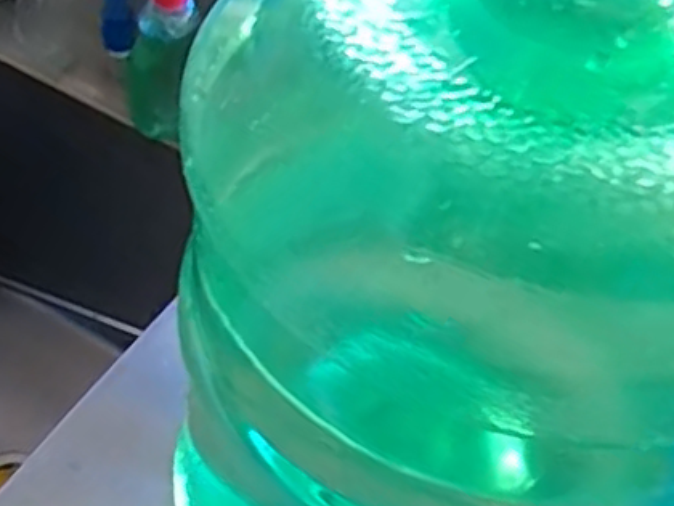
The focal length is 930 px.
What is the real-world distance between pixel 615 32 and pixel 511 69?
0.032 meters

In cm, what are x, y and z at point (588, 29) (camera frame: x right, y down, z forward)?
(7.5, -6.8, 30.3)

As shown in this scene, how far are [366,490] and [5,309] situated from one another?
0.986 metres

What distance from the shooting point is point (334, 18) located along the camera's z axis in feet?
1.029

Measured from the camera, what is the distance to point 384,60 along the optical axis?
0.988 feet

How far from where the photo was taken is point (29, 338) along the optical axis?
4.373ft

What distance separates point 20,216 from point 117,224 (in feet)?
0.461

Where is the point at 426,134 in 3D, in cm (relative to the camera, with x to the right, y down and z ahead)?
(2.5, -3.5, 28.1)

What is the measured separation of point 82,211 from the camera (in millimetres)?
1263

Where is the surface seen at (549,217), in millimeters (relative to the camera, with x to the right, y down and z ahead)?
(58, -10, 274)

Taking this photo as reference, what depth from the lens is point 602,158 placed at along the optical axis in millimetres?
282

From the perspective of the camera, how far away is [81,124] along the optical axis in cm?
116.6

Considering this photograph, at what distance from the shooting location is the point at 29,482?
58.1 centimetres

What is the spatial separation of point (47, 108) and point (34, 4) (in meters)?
0.310

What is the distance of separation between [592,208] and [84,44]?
67.3 centimetres

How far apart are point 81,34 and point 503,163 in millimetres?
648

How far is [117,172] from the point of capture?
1.253 meters

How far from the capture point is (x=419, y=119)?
286 millimetres
